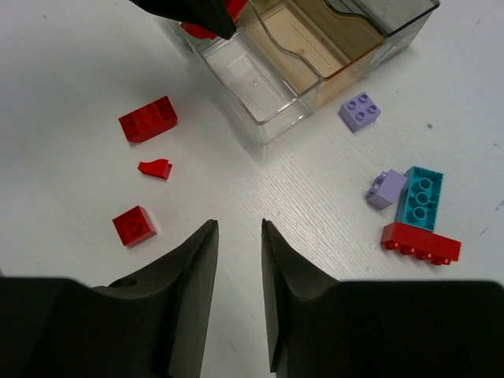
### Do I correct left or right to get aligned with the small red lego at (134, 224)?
From what I can see, left.

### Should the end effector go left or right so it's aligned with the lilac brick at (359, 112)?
Pretty sure it's right.

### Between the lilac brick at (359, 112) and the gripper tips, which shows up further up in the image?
The lilac brick at (359, 112) is further up in the image.

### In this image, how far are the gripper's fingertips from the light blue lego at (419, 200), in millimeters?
Approximately 251 mm.

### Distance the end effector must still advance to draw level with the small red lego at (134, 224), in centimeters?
Around 9.7 cm to go.

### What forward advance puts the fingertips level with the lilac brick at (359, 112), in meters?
It's 0.203 m.

